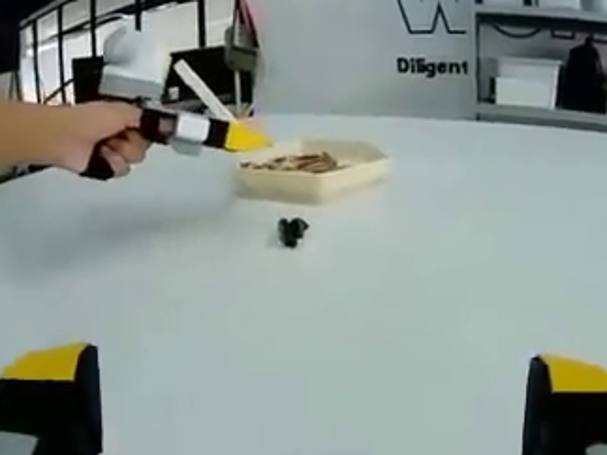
[request] camera to pixel column 513, row 83 distance pls
[1] 41.4in
[2] 72.4in
[3] 23.7in
[4] 13.6in
[reply] 2
[request] camera to pixel column 363, row 281 distance pls
[1] 11.1in
[2] 6.9in
[reply] 1
[request] camera to pixel column 288, row 46 distance pls
[1] 103.8in
[2] 151.1in
[reply] 1
[request] camera to pixel column 335, row 44 distance pls
[1] 100.1in
[2] 181.8in
[reply] 1
[request] camera to pixel column 438, row 326 distance pls
[1] 8.8in
[2] 5.9in
[reply] 1
[request] camera to pixel column 482, row 427 distance pls
[1] 11.0in
[2] 5.9in
[reply] 2
